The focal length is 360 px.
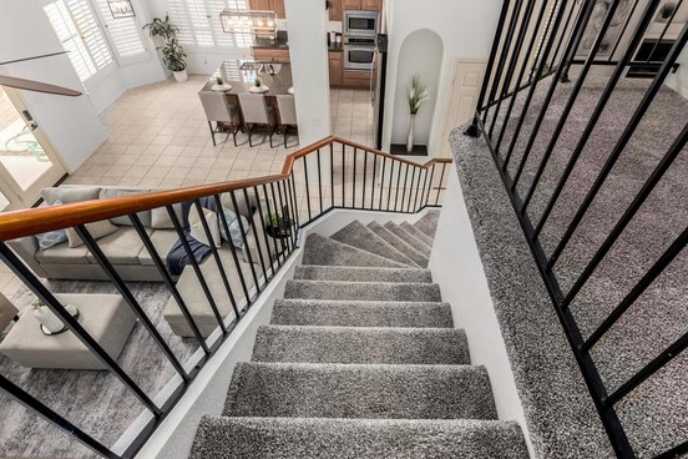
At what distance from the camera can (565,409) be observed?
86 centimetres

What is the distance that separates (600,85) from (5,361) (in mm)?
5008

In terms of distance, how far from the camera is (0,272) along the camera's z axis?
4.18m

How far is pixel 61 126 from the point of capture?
5.57m

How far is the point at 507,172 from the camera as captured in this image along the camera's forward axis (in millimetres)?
1426

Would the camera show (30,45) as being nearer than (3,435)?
No

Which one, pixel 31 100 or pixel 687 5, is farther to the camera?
pixel 31 100

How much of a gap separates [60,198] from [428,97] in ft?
15.5

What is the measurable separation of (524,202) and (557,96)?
4.23 feet

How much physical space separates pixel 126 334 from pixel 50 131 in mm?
3869

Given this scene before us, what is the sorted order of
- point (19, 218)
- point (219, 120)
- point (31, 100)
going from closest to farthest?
point (19, 218) < point (31, 100) < point (219, 120)

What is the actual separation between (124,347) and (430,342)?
281cm

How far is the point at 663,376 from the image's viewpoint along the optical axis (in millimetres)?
855

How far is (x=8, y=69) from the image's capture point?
4.77m

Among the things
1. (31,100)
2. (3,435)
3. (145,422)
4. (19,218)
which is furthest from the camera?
(31,100)

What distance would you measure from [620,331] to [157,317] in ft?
12.2

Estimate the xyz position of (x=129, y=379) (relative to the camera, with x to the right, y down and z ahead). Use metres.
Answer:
(-0.55, 0.39, 0.97)

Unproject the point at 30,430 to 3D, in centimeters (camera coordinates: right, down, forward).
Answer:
(-223, 144, 273)

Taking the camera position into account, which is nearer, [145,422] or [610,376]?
[610,376]

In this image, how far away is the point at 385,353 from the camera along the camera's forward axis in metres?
1.67

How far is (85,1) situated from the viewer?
21.9 feet

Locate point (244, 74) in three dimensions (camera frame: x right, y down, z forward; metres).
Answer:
(-1.78, -2.82, 6.67)

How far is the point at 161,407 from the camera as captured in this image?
115 centimetres
